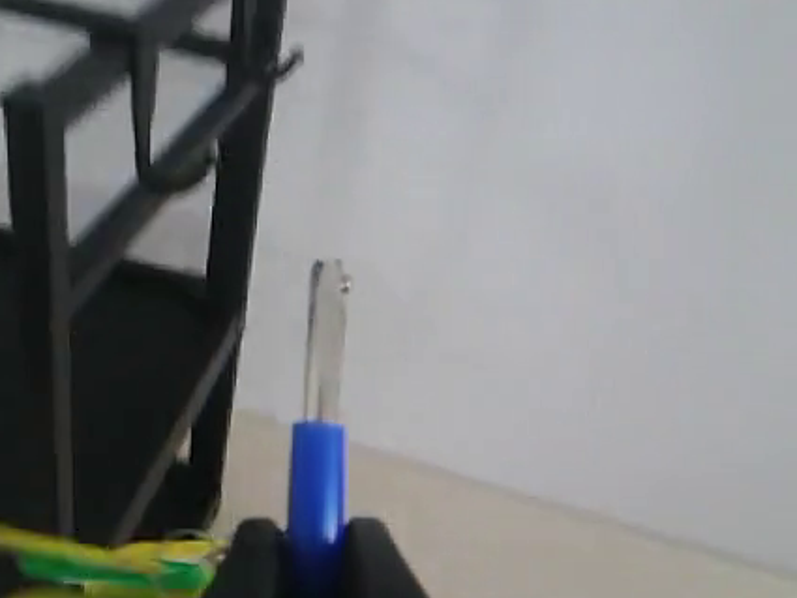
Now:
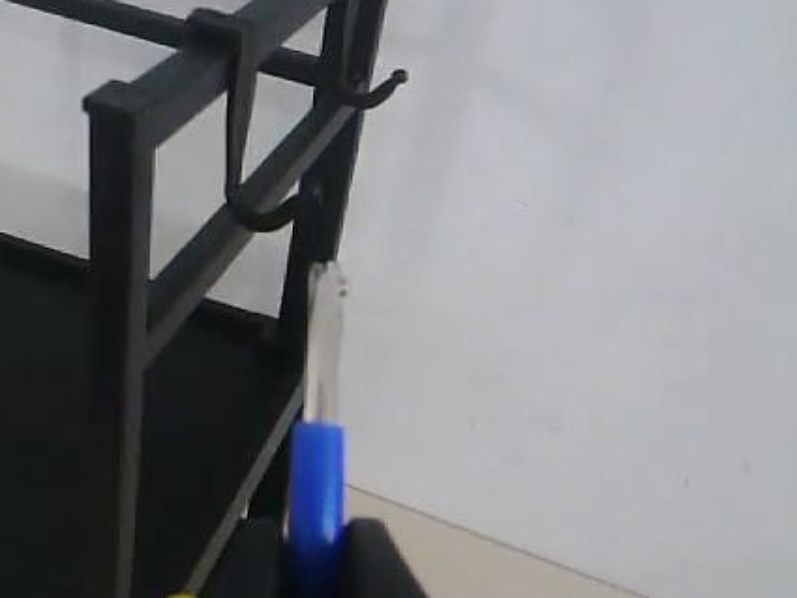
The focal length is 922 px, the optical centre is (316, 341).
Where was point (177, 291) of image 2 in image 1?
[96, 254]
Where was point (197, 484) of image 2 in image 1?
[130, 434]
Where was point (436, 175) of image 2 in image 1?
[343, 144]
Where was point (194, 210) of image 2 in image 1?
[120, 183]
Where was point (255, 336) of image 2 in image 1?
[184, 293]
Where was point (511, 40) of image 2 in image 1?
[404, 17]
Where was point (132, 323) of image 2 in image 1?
[54, 282]
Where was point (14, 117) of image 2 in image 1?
out of view
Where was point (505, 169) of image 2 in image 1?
[406, 137]
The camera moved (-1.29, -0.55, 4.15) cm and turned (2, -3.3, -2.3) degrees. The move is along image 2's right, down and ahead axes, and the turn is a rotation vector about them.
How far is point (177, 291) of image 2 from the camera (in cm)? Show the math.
Same point in image 1: (96, 254)
Lens distortion: small
Without the rotation = (96, 254) rotated by (-2, 3.3, 2.3) degrees = (155, 280)
Shift in x = 155 - 177 = -22 px
Pixels from centre = 155 - 316 = -161 px
Depth = (focal length · move right - pixels from centre · move ahead) / shift = (922 · (-1.29) - (-161) · 4.15) / (-22) = (-1189.38 - (-668.15)) / (-22) = -521.23 / (-22) = 23.7 cm
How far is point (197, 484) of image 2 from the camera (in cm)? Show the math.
Same point in image 1: (130, 434)
Lens distortion: small
Without the rotation = (130, 434) rotated by (-2, 3.3, 2.3) degrees = (180, 459)
Shift in y = 459 - 484 = -25 px
Pixels from centre = 459 - 341 = 118 px
Depth = (focal length · move down - pixels from centre · move ahead) / shift = (922 · (-0.55) - 118 · 4.15) / (-25) = (-507.1 - 489.7) / (-25) = -996.8 / (-25) = 39.9 cm
